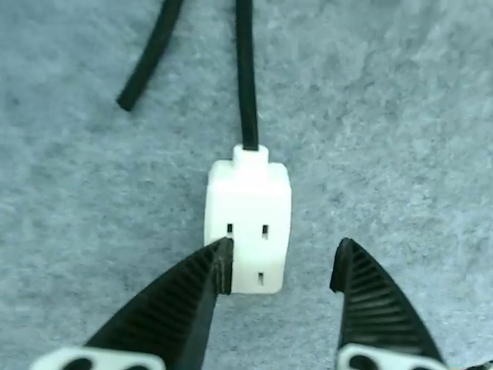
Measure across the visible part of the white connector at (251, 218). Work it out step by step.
Physical size ~ 3.1 cm
Opposite edges: (204, 216), (290, 221)
Size in the image = sqrt((290 - 204)**2 + (221 - 216)**2) = 86 px
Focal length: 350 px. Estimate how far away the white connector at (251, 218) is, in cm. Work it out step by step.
Distance = focal length * physical size / size in the image = 350 * 3.1 / 86 = 12.6 cm
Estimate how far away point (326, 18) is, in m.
0.103
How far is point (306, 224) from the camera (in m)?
0.147
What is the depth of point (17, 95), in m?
0.105
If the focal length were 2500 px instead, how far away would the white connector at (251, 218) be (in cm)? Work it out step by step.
Distance = focal length * physical size / size in the image = 2500 * 3.1 / 86 = 90.1 cm
